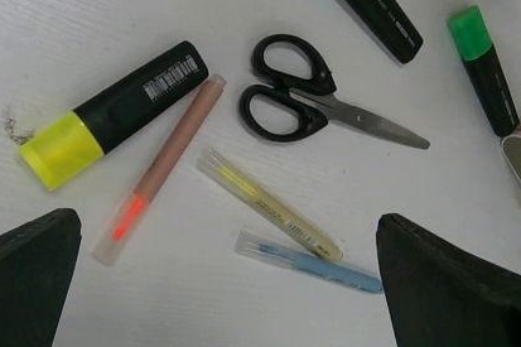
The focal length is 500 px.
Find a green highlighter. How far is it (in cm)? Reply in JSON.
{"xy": [468, 29], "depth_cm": 35.1}
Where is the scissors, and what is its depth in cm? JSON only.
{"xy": [314, 105], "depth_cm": 31.2}
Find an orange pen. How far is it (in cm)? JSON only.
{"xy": [106, 247], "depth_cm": 26.5}
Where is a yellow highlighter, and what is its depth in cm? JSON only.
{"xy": [239, 182], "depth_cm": 29.1}
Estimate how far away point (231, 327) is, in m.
0.302
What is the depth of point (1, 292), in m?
0.104
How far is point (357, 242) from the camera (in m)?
0.341
